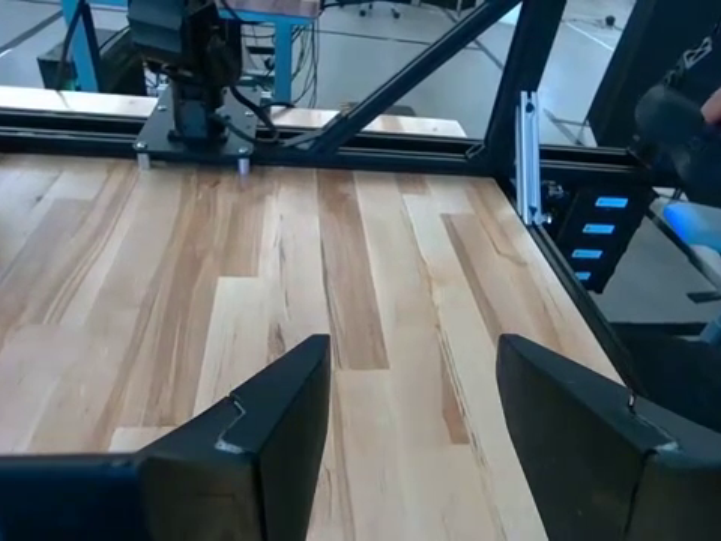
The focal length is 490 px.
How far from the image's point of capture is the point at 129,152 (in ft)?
1.839

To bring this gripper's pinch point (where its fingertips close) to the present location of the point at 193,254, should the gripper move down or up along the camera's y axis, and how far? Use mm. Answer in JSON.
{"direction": "up", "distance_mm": 34}

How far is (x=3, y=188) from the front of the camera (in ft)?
1.619

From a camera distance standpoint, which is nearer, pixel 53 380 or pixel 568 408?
pixel 568 408

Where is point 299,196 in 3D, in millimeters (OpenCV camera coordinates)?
(-67, -82, 542)

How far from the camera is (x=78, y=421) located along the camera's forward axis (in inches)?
12.03

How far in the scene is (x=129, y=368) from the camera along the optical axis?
0.339 metres

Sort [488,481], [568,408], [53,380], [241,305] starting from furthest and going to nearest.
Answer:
[241,305]
[53,380]
[488,481]
[568,408]

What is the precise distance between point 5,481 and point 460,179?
0.616m

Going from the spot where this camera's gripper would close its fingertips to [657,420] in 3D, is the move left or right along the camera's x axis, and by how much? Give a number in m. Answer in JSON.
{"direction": "right", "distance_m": 0.027}

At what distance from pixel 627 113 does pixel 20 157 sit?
3.013 m

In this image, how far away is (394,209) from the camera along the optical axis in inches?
21.24

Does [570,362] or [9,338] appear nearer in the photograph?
[570,362]

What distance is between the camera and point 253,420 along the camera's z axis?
66 millimetres

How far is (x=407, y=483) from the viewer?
29.4cm

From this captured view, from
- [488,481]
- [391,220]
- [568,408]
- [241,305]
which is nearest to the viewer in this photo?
[568,408]

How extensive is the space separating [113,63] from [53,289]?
5.245 ft

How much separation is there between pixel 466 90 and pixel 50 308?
342.1 centimetres

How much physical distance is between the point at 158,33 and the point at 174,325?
295mm

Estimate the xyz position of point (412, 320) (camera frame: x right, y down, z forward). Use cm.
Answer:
(4.3, 4.2, 40.4)

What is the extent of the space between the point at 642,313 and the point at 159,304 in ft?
6.234

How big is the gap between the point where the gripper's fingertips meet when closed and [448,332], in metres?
0.296

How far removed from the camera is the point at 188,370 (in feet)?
1.125

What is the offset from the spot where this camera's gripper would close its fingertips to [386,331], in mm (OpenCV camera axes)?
(7, 29, 283)

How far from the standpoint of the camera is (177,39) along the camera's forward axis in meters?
0.477

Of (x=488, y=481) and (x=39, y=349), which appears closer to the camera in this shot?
(x=488, y=481)

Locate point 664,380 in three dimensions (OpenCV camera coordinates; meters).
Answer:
(0.391, 0.142, 0.605)
